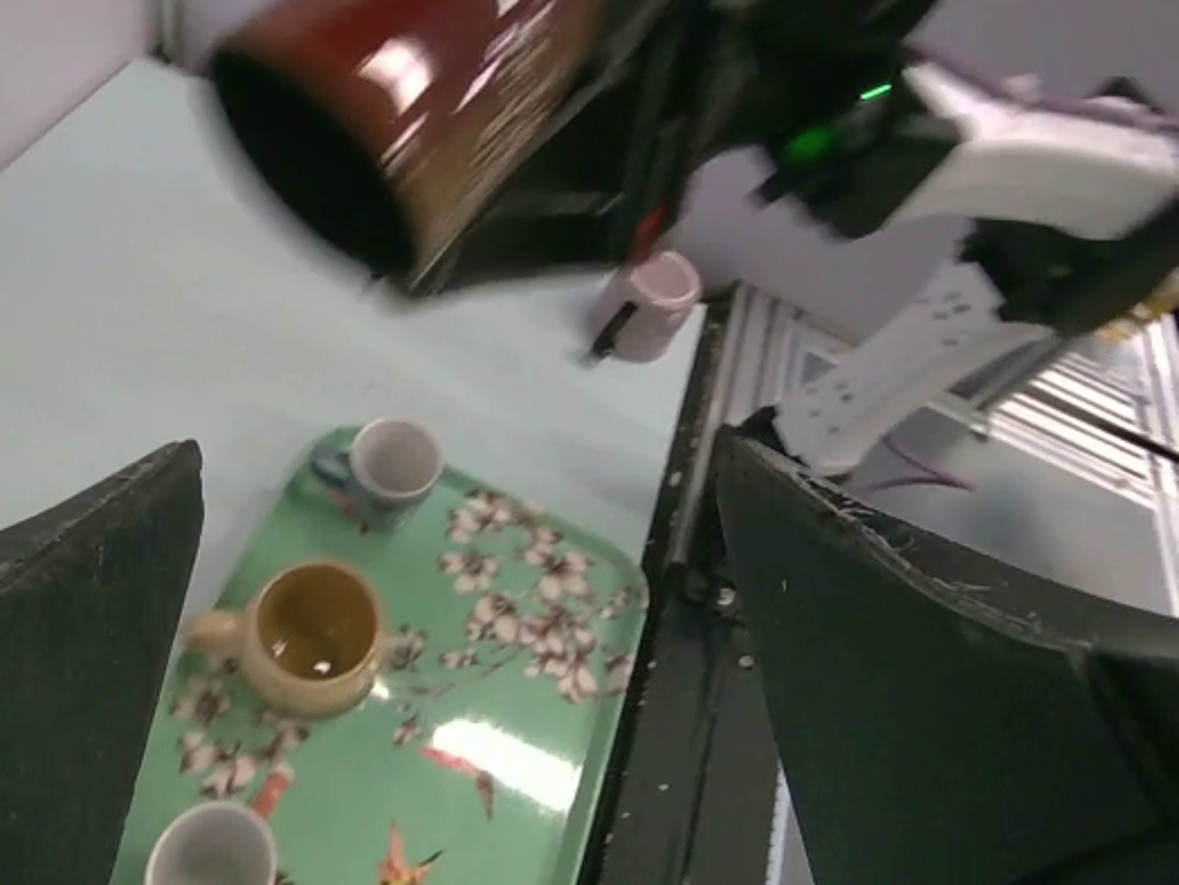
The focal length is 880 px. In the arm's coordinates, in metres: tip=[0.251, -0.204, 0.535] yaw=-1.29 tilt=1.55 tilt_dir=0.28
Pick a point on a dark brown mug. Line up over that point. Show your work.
Dark brown mug: at (394, 88)
Going straight down, the gripper lands at: (281, 879)
Error right in the image ≈ -0.018 m (as if seen from straight overhead; perspective puts the point's pixel right of the landing spot)
Error up in the image ≈ 0.072 m
Image right, in the arm's axes = (cos(yaw), sin(yaw)) = (cos(-1.29), sin(-1.29)) = (0.277, -0.961)
Image up, in the arm's axes = (-sin(yaw), cos(yaw)) = (0.961, 0.277)
Move = error right × image right + error up × image up = -0.018 × (0.277, -0.961) + 0.072 × (0.961, 0.277) = (0.064, 0.037) m
Goal = tip + move = (0.251, -0.204) + (0.064, 0.037) = (0.315, -0.167) m
Length of the move = √(0.064² + 0.037²) = 0.074 m
Lined up before the move (within 0.02 m)? 0.074 ≥ 0.02, so no
